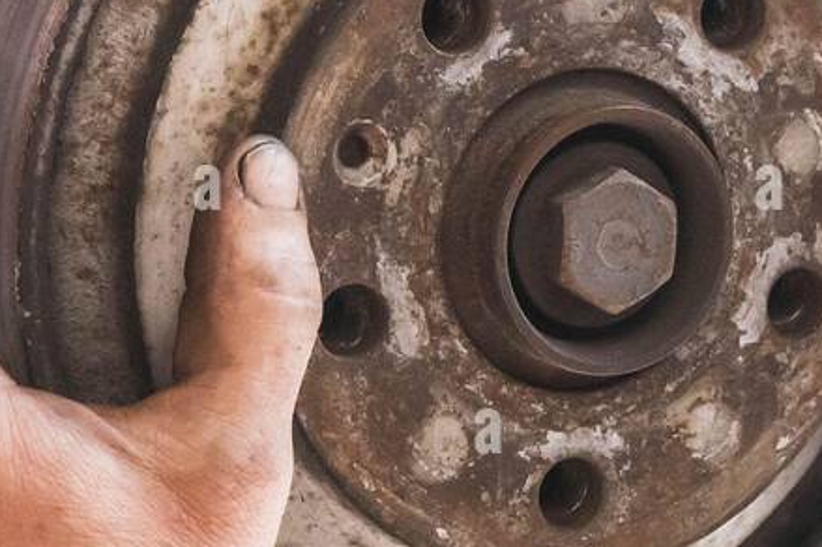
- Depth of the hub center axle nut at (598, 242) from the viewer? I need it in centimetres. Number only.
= 89.9
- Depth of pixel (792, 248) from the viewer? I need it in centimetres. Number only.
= 94.6
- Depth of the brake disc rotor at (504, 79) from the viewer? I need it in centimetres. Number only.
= 90.6
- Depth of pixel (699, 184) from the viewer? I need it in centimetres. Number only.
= 92.4
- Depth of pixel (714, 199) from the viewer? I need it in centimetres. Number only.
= 92.4
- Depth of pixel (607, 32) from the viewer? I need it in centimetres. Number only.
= 91.5
